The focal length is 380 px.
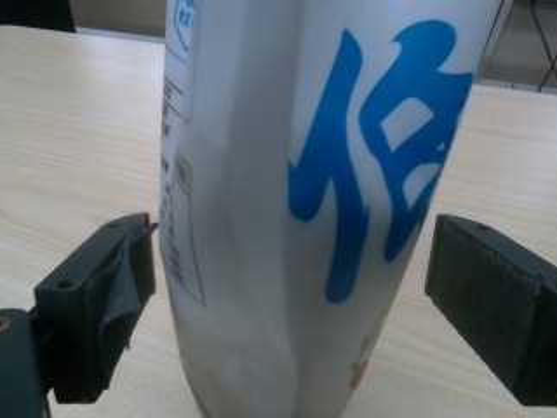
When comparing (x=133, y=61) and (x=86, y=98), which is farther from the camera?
(x=133, y=61)

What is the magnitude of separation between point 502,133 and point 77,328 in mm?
354

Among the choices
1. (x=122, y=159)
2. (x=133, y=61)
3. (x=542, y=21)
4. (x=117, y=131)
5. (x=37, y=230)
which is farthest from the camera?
(x=542, y=21)

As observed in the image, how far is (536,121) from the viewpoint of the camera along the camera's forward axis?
1.143 feet

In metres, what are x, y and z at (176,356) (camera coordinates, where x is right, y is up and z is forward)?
(-0.041, -0.059, 0.149)

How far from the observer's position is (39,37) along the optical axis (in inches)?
19.53

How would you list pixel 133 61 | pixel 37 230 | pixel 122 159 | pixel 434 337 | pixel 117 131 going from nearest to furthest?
pixel 434 337 → pixel 37 230 → pixel 122 159 → pixel 117 131 → pixel 133 61

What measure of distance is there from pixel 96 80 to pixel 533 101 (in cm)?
43.9

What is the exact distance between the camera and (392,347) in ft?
0.521

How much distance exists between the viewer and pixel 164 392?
0.450 ft

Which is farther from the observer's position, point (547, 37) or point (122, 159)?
point (547, 37)

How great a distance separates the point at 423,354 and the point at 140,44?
1.614ft

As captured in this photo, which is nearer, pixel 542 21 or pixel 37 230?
pixel 37 230

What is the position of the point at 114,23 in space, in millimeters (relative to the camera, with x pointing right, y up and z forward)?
(-834, 940, 1858)

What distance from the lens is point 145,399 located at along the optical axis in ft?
0.442

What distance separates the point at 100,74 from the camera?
39.6 centimetres

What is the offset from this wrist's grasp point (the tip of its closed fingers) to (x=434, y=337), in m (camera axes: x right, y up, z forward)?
(0.064, -0.048, 0.052)

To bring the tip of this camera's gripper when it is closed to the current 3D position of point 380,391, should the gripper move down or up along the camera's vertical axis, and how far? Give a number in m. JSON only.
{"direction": "down", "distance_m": 0.062}

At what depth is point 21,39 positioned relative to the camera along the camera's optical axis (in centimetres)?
48.8

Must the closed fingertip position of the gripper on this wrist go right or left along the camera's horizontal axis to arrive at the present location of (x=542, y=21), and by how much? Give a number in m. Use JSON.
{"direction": "right", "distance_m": 1.013}

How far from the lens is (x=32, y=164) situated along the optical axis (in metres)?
0.252

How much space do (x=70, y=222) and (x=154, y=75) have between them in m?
0.243

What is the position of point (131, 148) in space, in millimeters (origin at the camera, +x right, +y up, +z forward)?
(-110, 45, 276)

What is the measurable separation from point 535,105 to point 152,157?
360mm

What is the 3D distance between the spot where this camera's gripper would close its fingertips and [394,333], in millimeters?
84

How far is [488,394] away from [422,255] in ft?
0.241

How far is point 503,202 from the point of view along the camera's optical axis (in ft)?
0.808
